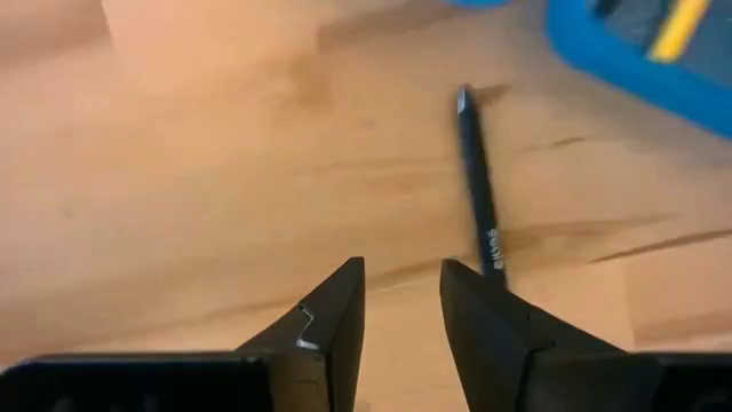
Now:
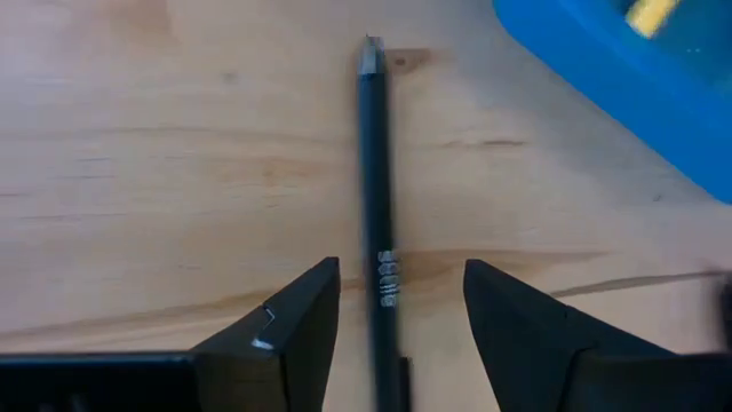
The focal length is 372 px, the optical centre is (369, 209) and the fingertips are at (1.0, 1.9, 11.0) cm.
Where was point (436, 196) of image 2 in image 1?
[524, 186]
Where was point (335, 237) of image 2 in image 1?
[453, 224]
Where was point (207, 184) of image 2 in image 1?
[361, 199]
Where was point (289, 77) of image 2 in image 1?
[410, 118]
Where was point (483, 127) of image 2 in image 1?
[557, 132]
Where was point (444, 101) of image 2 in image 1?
[523, 118]
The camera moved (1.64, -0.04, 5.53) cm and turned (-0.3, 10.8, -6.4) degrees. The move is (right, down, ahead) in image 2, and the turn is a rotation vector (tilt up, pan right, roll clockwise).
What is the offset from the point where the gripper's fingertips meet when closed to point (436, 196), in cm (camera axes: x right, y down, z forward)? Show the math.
Match in image 1: (524, 186)
Lens distortion: small, but the shift is too small to rely on once the turn is undone
Estimated depth ~ 12.6 cm
Right of the camera = (x - centre x) * depth / focal length = (436 - 369) * 12.6 / 372 = 2.3 cm
Down from the camera = (y - centre y) * depth / focal length = (196 - 209) * 12.6 / 372 = -0.4 cm
Offset = (right, down, depth) - fingertips = (2.3, -0.4, 12.6) - (1.0, 1.9, 11.0) = (1.3, -2.3, 1.6) cm
Is that point where the fingertips would close? no
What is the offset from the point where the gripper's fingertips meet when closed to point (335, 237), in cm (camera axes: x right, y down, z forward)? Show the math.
Match in image 1: (453, 224)
Lens distortion: small
Without the rotation = (453, 224) rotated by (0.3, -10.8, 6.4) degrees = (380, 227)
Parallax in x = 380 - 335 = 45 px
Pixels from centre = 380 - 369 = 11 px
Depth = (focal length * move right - pixels from centre * move ahead) / parallax = (372 * 1.64 - 11 * 5.53) / 45 = (610.08 - 60.83) / 45 = 549.25 / 45 = 12.2 cm
Right of the camera = (x - centre x) * depth / focal length = (335 - 369) * 12.2 / 372 = -1.1 cm
Down from the camera = (y - centre y) * depth / focal length = (237 - 209) * 12.2 / 372 = 0.9 cm
Offset = (right, down, depth) - fingertips = (-1.1, 0.9, 12.2) - (1.0, 1.9, 11.0) = (-2.1, -1.0, 1.2) cm
Is that point where the fingertips would close? maybe
